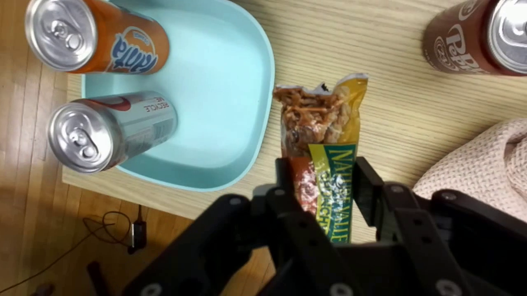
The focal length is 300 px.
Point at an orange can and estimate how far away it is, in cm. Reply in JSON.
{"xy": [136, 49], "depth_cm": 24.3}
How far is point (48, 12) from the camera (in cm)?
20.1
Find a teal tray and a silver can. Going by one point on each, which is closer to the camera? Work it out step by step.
Teal tray: pixel (214, 102), depth ≈ 31.3 cm
Silver can: pixel (140, 123), depth ≈ 24.6 cm
Depths: 24.6 < 31.3
Closer: silver can
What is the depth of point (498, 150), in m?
0.25
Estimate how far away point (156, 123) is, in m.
0.27
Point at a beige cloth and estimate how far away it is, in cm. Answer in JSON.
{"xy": [465, 168], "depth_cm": 26.2}
